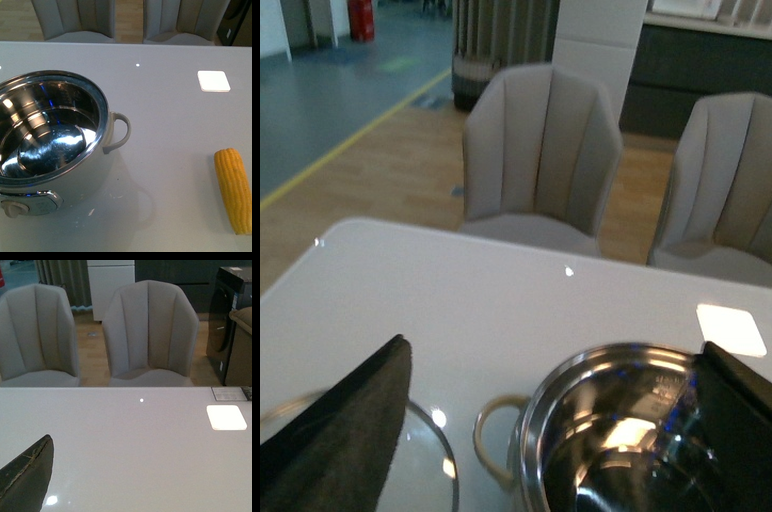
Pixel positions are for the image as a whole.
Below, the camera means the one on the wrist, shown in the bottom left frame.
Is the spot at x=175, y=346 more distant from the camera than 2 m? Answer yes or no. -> no
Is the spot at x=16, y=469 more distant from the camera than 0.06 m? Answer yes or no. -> yes
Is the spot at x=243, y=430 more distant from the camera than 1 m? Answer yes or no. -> no
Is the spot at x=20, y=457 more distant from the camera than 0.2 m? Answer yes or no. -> no
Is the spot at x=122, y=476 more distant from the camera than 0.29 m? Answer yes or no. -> yes
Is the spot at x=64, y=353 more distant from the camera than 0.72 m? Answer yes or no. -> yes
